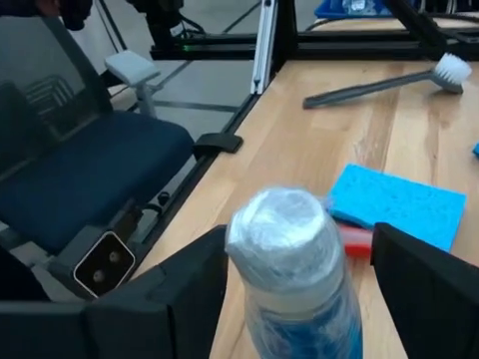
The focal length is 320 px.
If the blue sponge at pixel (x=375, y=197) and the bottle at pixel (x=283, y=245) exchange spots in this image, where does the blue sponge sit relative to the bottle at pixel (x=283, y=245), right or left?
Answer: left
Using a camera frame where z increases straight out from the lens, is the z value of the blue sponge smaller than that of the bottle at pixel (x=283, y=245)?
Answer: no
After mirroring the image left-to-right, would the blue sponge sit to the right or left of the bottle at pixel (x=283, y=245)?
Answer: left
